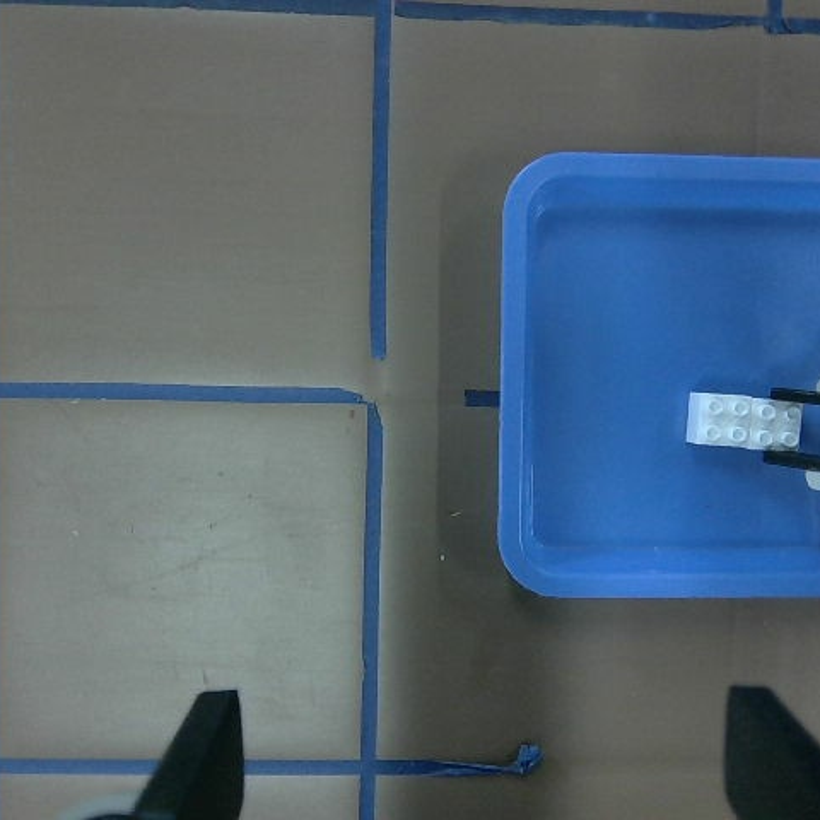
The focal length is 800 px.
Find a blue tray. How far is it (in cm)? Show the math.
Pixel: (667, 277)
Endpoints: (733, 158), (733, 595)
Size in pixels = 595 - 158 = 437 px
Actual size ≈ 25.7 cm
Distance from the camera = focal length * actual size / size in pixels = 800 * 25.7 / 437 = 47.0 cm
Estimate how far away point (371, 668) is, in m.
0.510
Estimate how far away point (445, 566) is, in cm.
50.8
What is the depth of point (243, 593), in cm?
50.3
